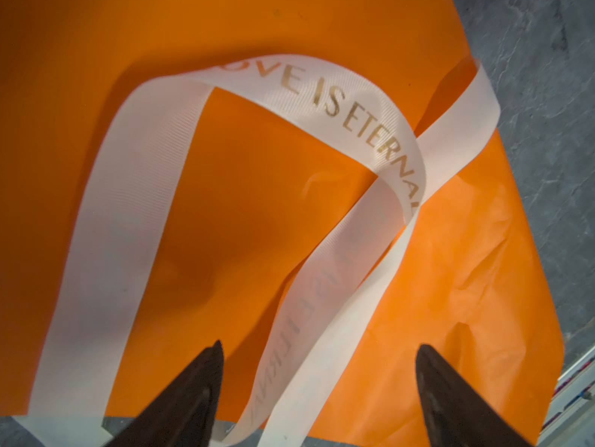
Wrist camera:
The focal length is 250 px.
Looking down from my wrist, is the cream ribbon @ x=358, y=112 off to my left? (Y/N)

N

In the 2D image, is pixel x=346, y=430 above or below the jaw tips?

below

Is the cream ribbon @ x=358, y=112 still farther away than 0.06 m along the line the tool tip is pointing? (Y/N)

N

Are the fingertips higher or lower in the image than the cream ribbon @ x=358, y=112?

lower

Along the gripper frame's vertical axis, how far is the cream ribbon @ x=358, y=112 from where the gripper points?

0.078 m up

